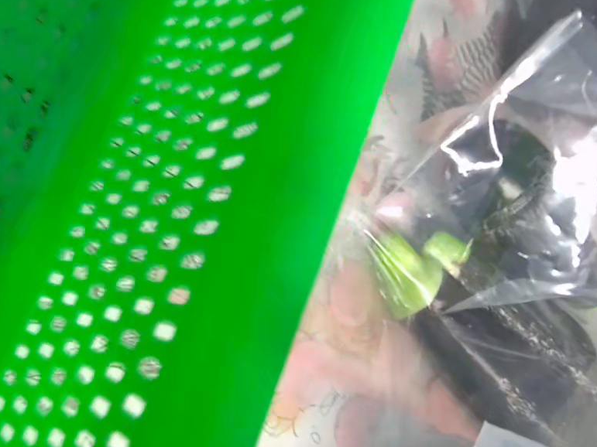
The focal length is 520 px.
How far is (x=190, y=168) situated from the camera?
0.124 metres

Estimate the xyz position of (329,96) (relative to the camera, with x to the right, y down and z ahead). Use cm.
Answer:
(0.5, -2.4, 11.0)

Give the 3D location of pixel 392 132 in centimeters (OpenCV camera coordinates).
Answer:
(4.1, -3.9, 26.1)

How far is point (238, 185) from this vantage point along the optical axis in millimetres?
112

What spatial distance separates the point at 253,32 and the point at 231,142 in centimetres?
3.1

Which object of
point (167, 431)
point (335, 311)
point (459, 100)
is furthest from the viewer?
point (459, 100)

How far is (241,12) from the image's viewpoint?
141 millimetres

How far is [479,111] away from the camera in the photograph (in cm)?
22.4

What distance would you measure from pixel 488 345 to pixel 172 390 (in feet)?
0.619

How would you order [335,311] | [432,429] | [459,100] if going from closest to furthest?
1. [335,311]
2. [432,429]
3. [459,100]

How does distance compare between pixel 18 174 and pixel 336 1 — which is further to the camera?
pixel 18 174

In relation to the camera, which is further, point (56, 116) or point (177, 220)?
point (56, 116)

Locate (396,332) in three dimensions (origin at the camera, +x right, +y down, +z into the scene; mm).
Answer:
(43, 49, 257)

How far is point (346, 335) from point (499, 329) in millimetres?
67

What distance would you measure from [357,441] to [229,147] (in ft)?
0.541

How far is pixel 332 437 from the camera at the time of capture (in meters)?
0.229

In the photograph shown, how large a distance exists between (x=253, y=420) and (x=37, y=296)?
0.079m

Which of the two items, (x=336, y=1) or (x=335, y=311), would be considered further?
(x=335, y=311)

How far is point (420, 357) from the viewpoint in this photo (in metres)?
0.266

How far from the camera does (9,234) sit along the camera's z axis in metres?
0.148

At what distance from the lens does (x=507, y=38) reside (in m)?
0.306

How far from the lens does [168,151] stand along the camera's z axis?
133 mm

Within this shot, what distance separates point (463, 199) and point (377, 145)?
4.3 centimetres
